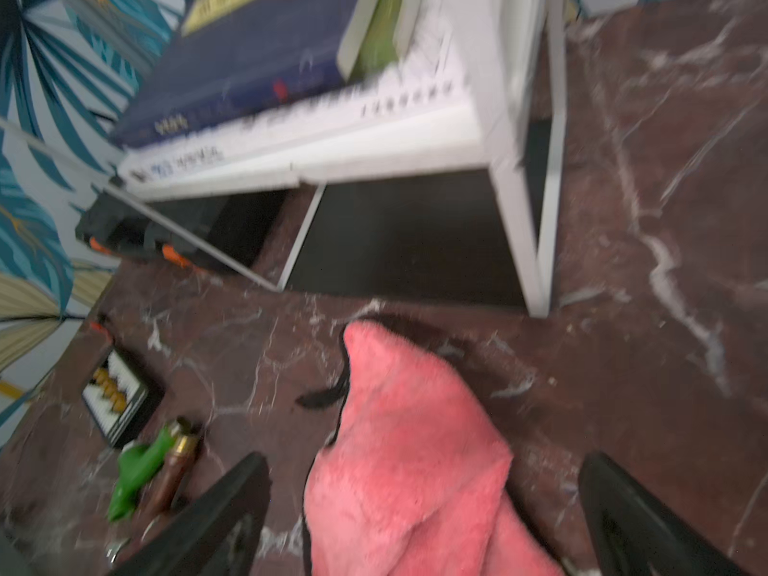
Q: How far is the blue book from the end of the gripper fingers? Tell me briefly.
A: 18.8cm from the fingertips.
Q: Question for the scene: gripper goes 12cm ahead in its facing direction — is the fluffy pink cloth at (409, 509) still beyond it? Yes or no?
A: No
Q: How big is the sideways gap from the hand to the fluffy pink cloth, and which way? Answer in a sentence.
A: My estimate is 0.8cm to the left.
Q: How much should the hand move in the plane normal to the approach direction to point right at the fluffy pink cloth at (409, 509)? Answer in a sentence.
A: It's 0.8cm to the left and 10.1cm down in the gripper's frame.
